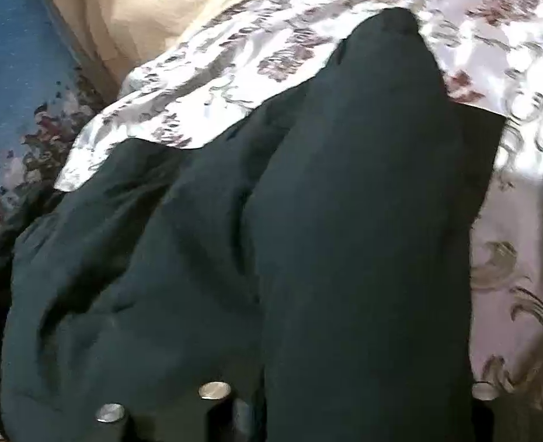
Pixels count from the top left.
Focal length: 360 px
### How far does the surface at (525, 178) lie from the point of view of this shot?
8.5 in

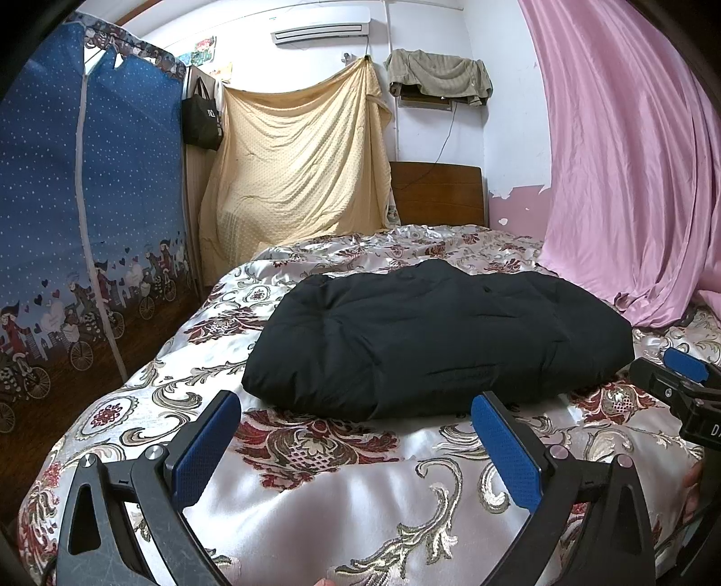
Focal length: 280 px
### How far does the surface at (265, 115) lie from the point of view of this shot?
57.3 in

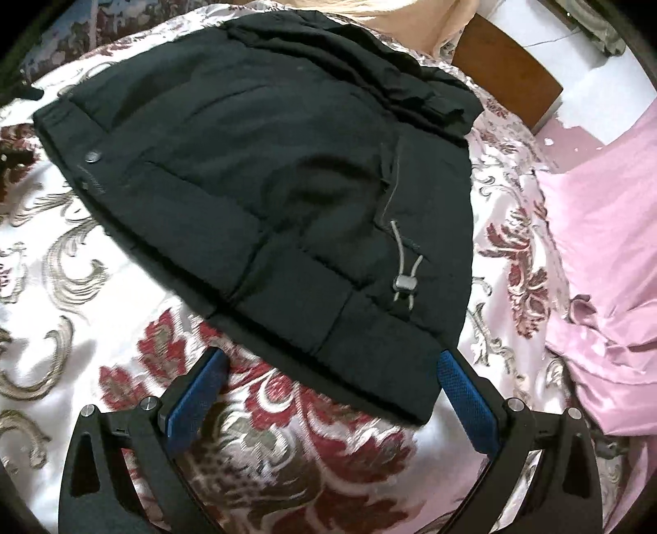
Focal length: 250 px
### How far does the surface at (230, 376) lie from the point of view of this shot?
4.2 in

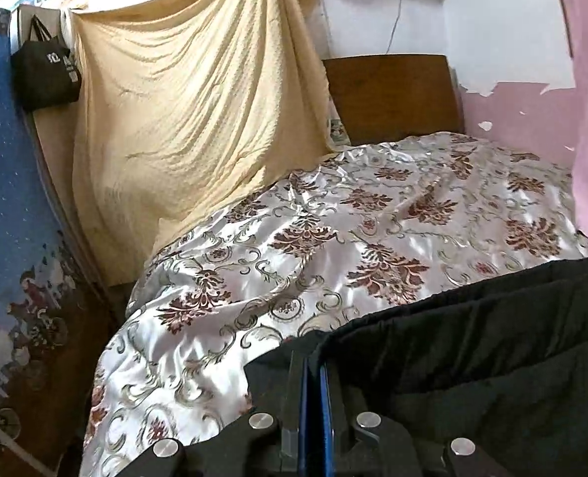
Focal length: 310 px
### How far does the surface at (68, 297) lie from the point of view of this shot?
32.4 in

